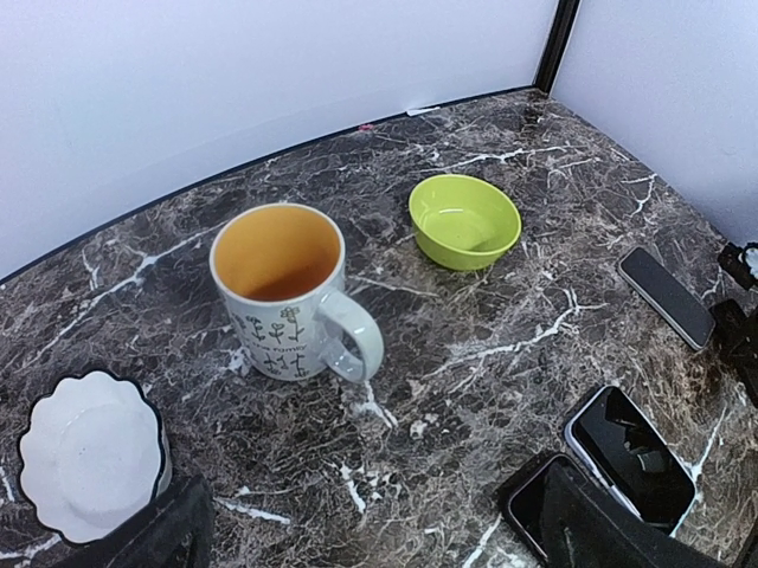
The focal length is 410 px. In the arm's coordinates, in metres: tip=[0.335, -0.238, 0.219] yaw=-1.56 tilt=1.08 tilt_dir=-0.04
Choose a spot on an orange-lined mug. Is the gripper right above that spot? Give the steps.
Orange-lined mug: at (277, 257)
Spot straight below the gripper: (354, 536)
Gap right in the image ≈ -0.063 m
Gap up in the image ≈ 0.190 m
Image right, in the arm's axes = (cos(yaw), sin(yaw)) = (cos(-1.56), sin(-1.56)) = (0.011, -1.000)
Image up, in the arm's axes = (-sin(yaw), cos(yaw)) = (1.000, 0.011)
Move = gap right × image right + gap up × image up = -0.063 × (0.011, -1.000) + 0.190 × (1.000, 0.011) = (0.189, 0.065) m
Goal = tip + move = (0.335, -0.238) + (0.189, 0.065) = (0.524, -0.173) m
Distance to move = √(0.189² + 0.065²) = 0.200 m
Lined up (within 0.02 m)? 0.200 ≥ 0.02, so no
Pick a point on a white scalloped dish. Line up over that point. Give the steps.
White scalloped dish: at (92, 446)
Spot straight below the gripper: (354, 536)
Gap right in the image ≈ -0.217 m
Gap up in the image ≈ 0.043 m
Image right, in the arm's axes = (cos(yaw), sin(yaw)) = (cos(-1.56), sin(-1.56)) = (0.011, -1.000)
Image up, in the arm's axes = (-sin(yaw), cos(yaw)) = (1.000, 0.011)
Move = gap right × image right + gap up × image up = -0.217 × (0.011, -1.000) + 0.043 × (1.000, 0.011) = (0.041, 0.217) m
Goal = tip + move = (0.335, -0.238) + (0.041, 0.217) = (0.376, -0.021) m
Distance to move = √(0.041² + 0.217²) = 0.221 m
Lined up before the move (within 0.02 m)? 0.221 ≥ 0.02, so no
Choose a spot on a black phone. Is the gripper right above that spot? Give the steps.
Black phone: at (611, 437)
Spot straight below the gripper: (354, 536)
Gap right in the image ≈ 0.222 m
Gap up in the image ≈ 0.061 m
Image right, in the arm's axes = (cos(yaw), sin(yaw)) = (cos(-1.56), sin(-1.56)) = (0.011, -1.000)
Image up, in the arm's axes = (-sin(yaw), cos(yaw)) = (1.000, 0.011)
Move = gap right × image right + gap up × image up = 0.222 × (0.011, -1.000) + 0.061 × (1.000, 0.011) = (0.063, -0.221) m
Goal = tip + move = (0.335, -0.238) + (0.063, -0.221) = (0.398, -0.459) m
Distance to move = √(0.063² + (-0.221)²) = 0.230 m
Lined up (within 0.02 m)? 0.230 ≥ 0.02, so no
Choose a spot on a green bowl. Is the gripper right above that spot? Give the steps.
Green bowl: at (467, 221)
Spot straight below the gripper: (354, 536)
Gap right in the image ≈ 0.117 m
Gap up in the image ≈ 0.303 m
Image right, in the arm's axes = (cos(yaw), sin(yaw)) = (cos(-1.56), sin(-1.56)) = (0.011, -1.000)
Image up, in the arm's axes = (-sin(yaw), cos(yaw)) = (1.000, 0.011)
Move = gap right × image right + gap up × image up = 0.117 × (0.011, -1.000) + 0.303 × (1.000, 0.011) = (0.304, -0.114) m
Goal = tip + move = (0.335, -0.238) + (0.304, -0.114) = (0.639, -0.352) m
Distance to move = √(0.304² + (-0.114)²) = 0.325 m
Lined up (within 0.02 m)? 0.325 ≥ 0.02, so no
